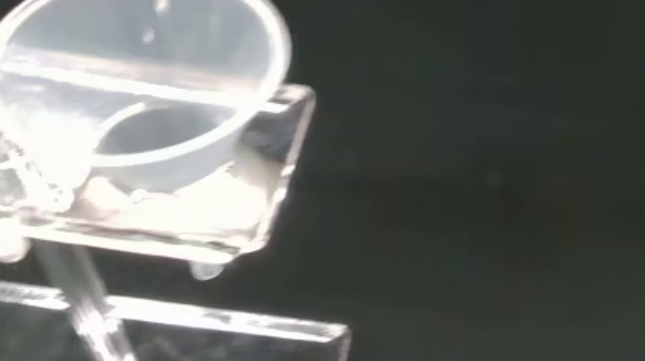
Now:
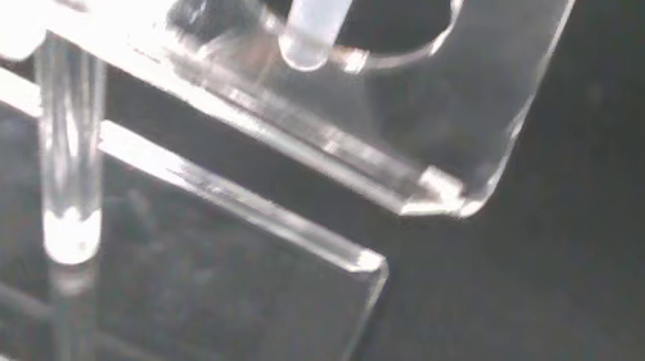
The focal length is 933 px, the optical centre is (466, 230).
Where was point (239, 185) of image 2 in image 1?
[225, 310]
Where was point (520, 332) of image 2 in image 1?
[464, 341]
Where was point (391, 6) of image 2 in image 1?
[315, 146]
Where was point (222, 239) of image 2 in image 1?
[227, 347]
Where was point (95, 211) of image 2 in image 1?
[128, 353]
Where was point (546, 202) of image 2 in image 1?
[465, 242]
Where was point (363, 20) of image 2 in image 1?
[296, 163]
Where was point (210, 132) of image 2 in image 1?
[203, 278]
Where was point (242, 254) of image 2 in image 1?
[243, 352]
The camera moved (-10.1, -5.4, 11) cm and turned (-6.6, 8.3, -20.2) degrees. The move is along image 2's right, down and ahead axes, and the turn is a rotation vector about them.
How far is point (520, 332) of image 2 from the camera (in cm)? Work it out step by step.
Match in image 1: (464, 341)
Lens distortion: small
Corrected for the turn = (464, 341) rotated by (6.6, -8.3, 20.2) degrees = (311, 204)
Parallax in x = 311 - 520 = -209 px
Pixels from centre = 311 - 466 = -155 px
Depth = (focal length * move right - pixels from centre * move ahead) / parallax = (933 * (-10.1) - (-155) * 11) / (-209) = (-9423.3 - (-1705)) / (-209) = -7718.3 / (-209) = 36.9 cm
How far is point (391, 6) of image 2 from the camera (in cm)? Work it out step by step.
Match in image 1: (315, 146)
Lens distortion: small
Corrected for the turn = (315, 146) rotated by (6.6, -8.3, 20.2) degrees = (230, -41)
Parallax in x = 230 - 391 = -161 px
Pixels from centre = 230 - 466 = -236 px
Depth = (focal length * move right - pixels from centre * move ahead) / parallax = (933 * (-10.1) - (-236) * 11) / (-161) = (-9423.3 - (-2596)) / (-161) = -6827.3 / (-161) = 42.4 cm
